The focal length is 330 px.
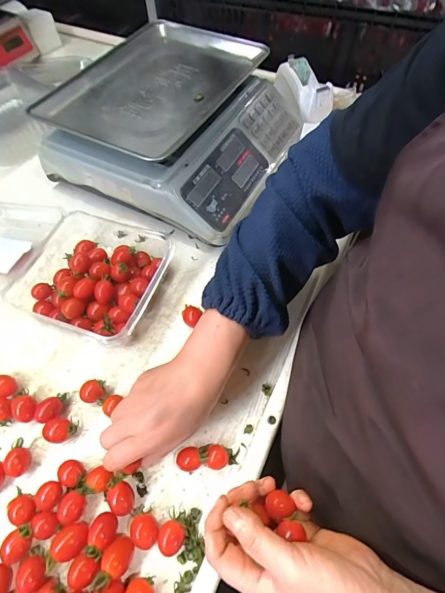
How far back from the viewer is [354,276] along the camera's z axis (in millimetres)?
304

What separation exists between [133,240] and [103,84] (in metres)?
0.254

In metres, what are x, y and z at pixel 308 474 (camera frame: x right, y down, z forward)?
(0.085, 0.176, 0.329)

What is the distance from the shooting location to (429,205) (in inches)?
7.50

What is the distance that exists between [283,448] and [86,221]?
437 mm

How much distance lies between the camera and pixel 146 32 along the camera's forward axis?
24.96 inches

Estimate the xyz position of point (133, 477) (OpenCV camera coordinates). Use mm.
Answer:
(-94, 192, 352)

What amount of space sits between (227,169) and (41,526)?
1.610ft

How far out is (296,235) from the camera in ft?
1.106

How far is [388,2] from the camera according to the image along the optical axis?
85.5 centimetres

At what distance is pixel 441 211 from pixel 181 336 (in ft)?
1.076

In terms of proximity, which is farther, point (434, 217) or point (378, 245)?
point (378, 245)

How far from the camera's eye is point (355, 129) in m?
0.295

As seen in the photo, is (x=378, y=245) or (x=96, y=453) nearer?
(x=378, y=245)

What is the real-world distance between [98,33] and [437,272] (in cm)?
105.8

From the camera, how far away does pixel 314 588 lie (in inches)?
8.56

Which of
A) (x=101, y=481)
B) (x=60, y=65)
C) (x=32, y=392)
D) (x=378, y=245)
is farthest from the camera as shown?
(x=60, y=65)

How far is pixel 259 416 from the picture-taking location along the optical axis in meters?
0.388

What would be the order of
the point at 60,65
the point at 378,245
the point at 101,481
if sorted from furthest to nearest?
the point at 60,65 > the point at 101,481 > the point at 378,245

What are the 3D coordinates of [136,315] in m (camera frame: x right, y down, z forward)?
(-0.103, 0.023, 0.396)

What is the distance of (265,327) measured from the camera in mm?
345

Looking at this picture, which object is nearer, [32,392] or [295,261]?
[295,261]

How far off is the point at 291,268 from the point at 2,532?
0.394m
